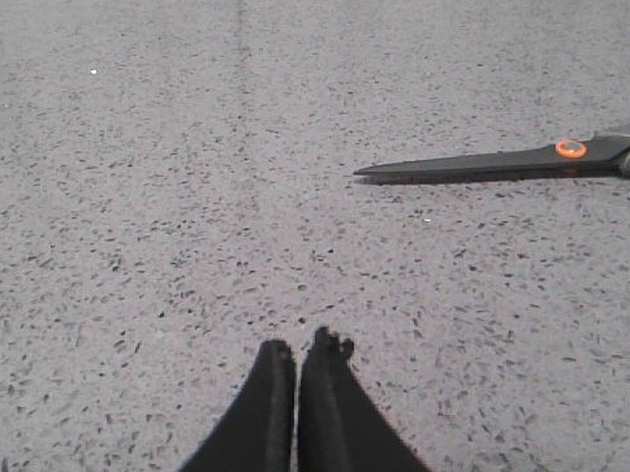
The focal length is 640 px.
Q: Pixel (337, 86) vs pixel (275, 310): how much deeper into the scene is the first in meters? Format: JSON
A: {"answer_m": 0.124}
Q: Which one's further back, pixel (379, 216) or pixel (520, 397)? Format: JSON
A: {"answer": "pixel (379, 216)"}
Q: Camera-to-pixel (22, 466) range in meters? Format: JSON
A: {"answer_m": 0.152}
Q: Less than 0.2 m between the lens and pixel (522, 388)? Format: JSON
A: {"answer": true}
Q: Would pixel (154, 98) be more than 0.7 m from the camera in this shot? Format: JSON
A: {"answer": false}
Q: Could you tell me how far apart pixel (379, 216) and pixel (22, 466) really are in meters? Format: JSON
A: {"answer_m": 0.133}
